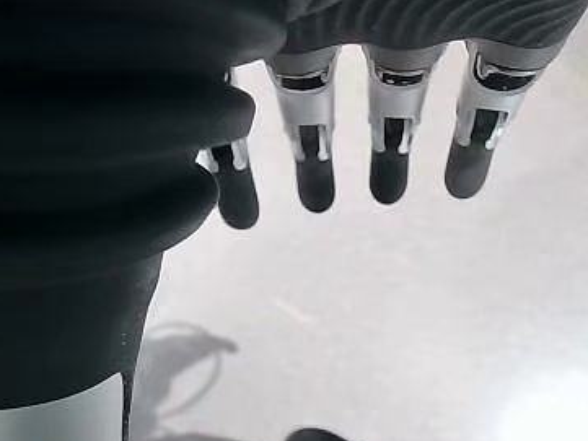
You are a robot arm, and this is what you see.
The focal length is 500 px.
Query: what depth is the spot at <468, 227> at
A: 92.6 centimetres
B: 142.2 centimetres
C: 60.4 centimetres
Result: C
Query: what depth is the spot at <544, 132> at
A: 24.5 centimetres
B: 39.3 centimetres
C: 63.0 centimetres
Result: C
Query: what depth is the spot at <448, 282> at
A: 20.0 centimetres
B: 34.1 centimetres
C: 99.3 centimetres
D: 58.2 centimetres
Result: D
